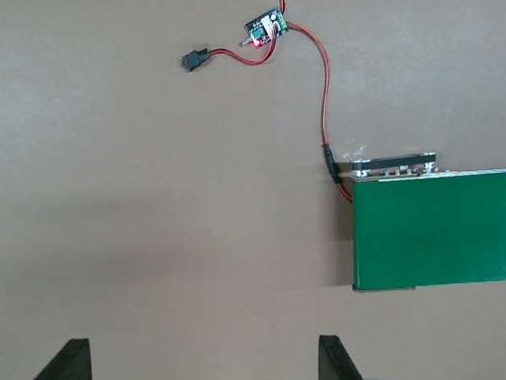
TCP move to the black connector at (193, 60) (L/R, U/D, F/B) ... left 41 mm, then up 219 mm, then forward 378 mm
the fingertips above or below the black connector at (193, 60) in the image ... below
